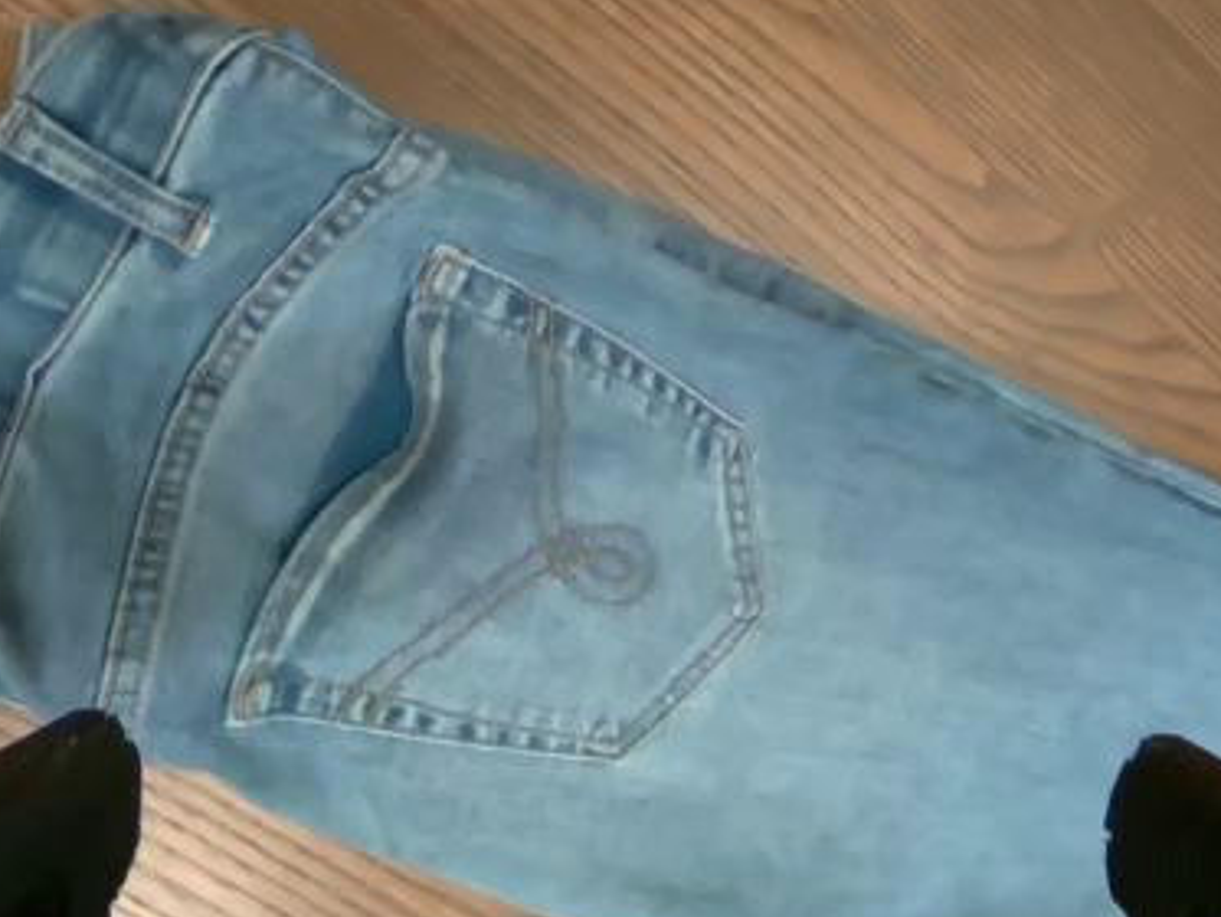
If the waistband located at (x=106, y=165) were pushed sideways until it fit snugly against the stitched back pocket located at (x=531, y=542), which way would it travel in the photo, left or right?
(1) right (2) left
1
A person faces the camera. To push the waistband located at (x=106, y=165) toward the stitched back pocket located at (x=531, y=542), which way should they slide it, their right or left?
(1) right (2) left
2
